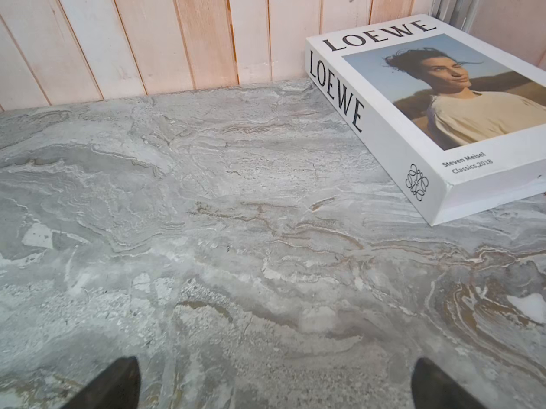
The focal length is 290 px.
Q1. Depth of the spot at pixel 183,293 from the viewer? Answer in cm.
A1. 20.0

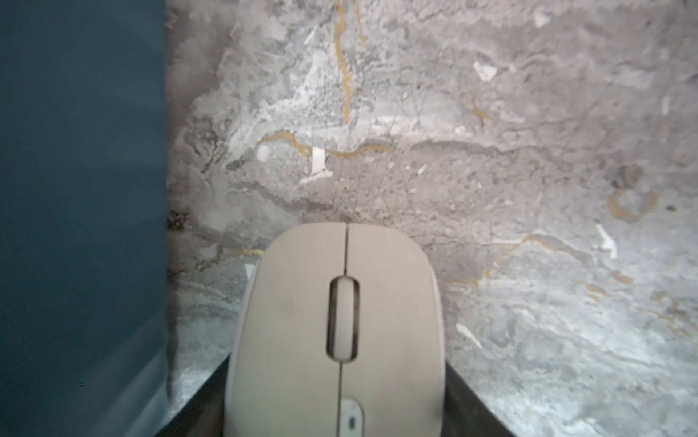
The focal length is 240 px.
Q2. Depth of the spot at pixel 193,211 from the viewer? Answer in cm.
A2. 8.8

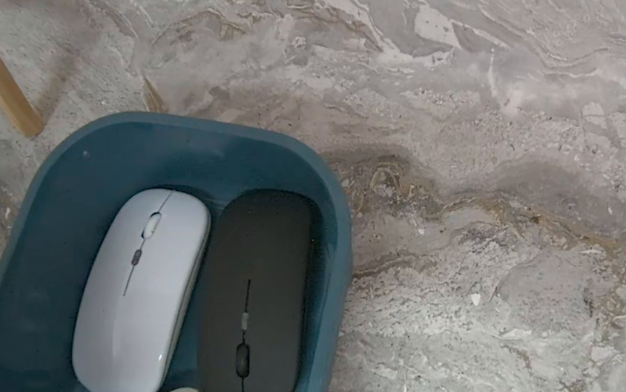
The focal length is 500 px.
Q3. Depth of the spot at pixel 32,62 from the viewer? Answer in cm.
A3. 39.9

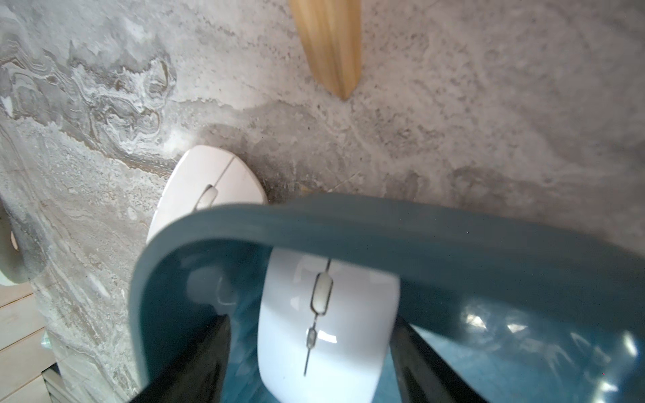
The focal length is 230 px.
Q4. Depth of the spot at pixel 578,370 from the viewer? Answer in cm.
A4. 7.7

